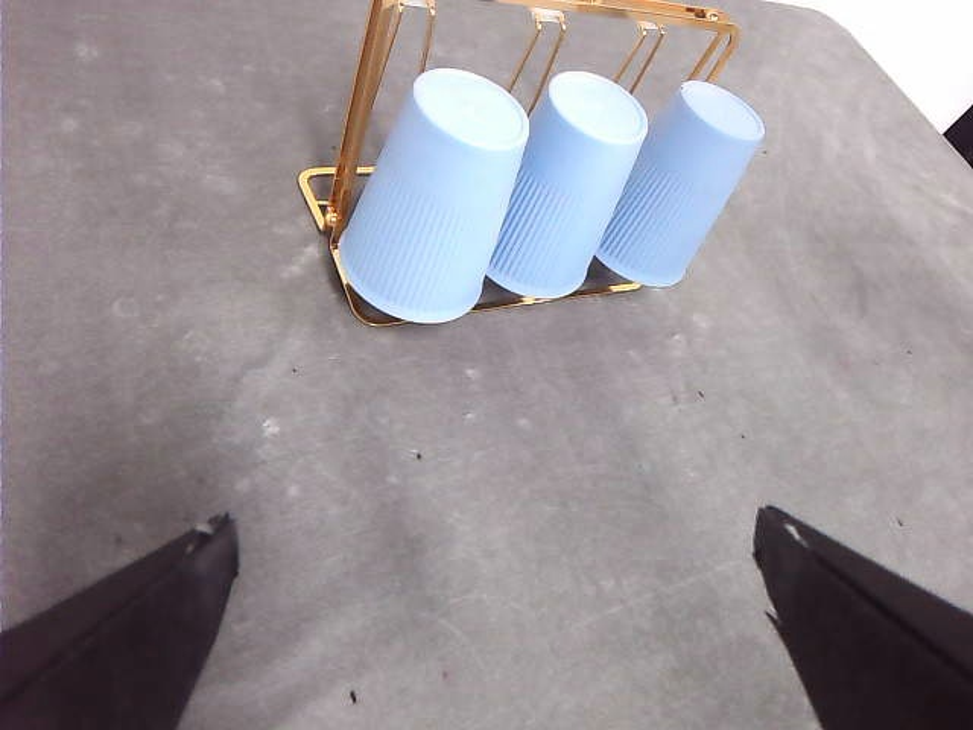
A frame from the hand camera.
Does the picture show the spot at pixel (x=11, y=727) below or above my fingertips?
below
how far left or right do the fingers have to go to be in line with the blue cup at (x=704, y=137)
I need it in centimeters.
right: 11.3 centimeters
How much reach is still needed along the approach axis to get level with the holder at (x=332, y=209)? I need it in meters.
0.320 meters
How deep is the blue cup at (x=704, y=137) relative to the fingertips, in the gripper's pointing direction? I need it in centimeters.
29.7 centimeters
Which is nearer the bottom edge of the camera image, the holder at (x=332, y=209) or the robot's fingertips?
the robot's fingertips
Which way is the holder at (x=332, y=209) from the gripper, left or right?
left
